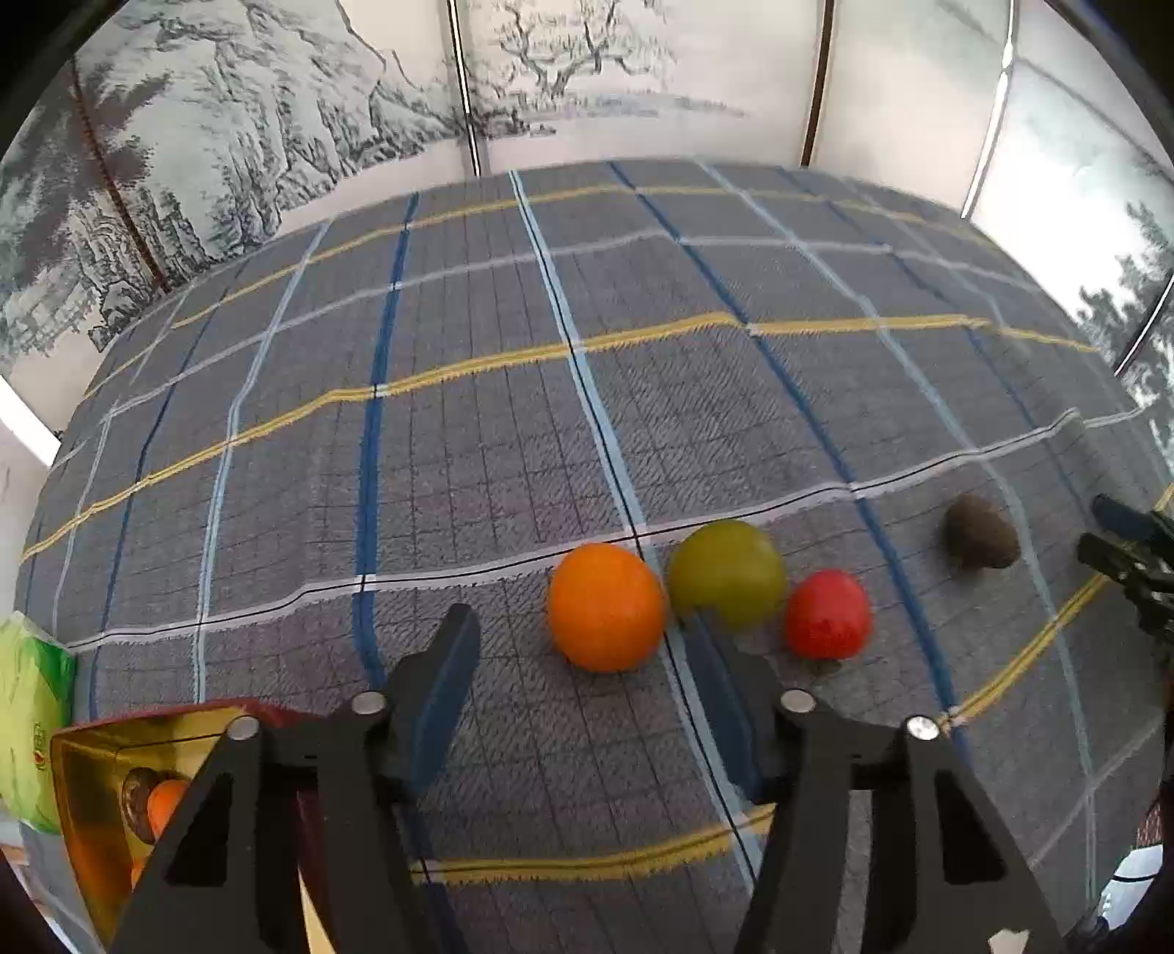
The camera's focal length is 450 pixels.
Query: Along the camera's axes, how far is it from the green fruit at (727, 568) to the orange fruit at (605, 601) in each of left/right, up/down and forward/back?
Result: Left 3.6 centimeters, down 0.8 centimeters, back 0.3 centimeters
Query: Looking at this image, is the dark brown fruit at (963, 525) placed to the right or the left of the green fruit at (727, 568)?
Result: Right
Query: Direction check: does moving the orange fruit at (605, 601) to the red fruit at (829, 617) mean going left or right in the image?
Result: Right
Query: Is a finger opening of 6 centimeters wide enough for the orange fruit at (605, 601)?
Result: Yes
